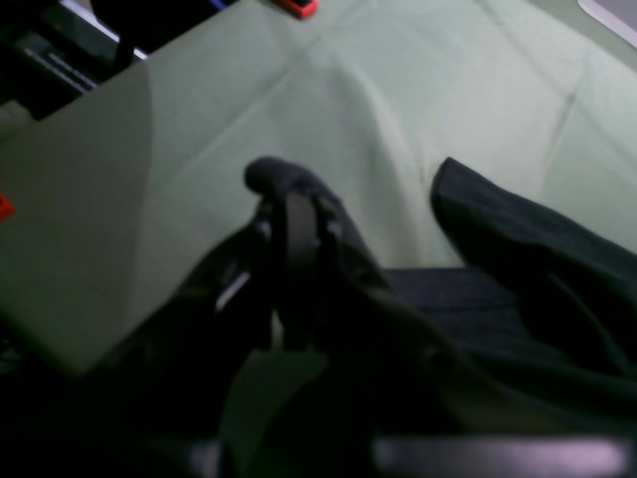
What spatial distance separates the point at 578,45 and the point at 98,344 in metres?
0.611

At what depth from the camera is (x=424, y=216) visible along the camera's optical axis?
289 mm

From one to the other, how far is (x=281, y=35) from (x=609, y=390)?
0.377 metres

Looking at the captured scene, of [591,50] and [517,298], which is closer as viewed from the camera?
[517,298]

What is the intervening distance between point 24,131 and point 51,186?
0.055 metres

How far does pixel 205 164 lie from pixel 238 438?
0.595ft

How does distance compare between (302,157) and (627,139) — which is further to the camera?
(627,139)

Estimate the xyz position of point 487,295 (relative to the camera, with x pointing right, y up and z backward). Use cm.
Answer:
(11.1, -3.8, -24.9)

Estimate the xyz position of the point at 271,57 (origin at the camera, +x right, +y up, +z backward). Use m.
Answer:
(-0.045, 0.169, -0.333)

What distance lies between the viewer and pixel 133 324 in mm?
197

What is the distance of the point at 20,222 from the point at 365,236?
0.227 metres

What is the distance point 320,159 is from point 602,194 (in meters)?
0.267

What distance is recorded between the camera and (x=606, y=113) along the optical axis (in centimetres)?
41.7

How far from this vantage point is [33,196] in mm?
217

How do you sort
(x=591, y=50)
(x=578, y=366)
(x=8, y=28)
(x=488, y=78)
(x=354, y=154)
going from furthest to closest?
(x=8, y=28) → (x=591, y=50) → (x=488, y=78) → (x=354, y=154) → (x=578, y=366)

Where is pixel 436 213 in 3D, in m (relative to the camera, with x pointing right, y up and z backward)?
(0.092, 0.020, -0.294)

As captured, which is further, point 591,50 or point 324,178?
point 591,50

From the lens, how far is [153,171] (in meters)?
0.247

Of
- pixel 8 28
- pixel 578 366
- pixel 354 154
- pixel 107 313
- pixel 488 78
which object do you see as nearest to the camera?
pixel 107 313

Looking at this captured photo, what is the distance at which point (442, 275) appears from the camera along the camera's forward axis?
249mm

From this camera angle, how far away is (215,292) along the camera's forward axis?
79 mm

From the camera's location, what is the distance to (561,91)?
0.416 m

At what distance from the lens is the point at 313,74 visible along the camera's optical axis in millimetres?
335
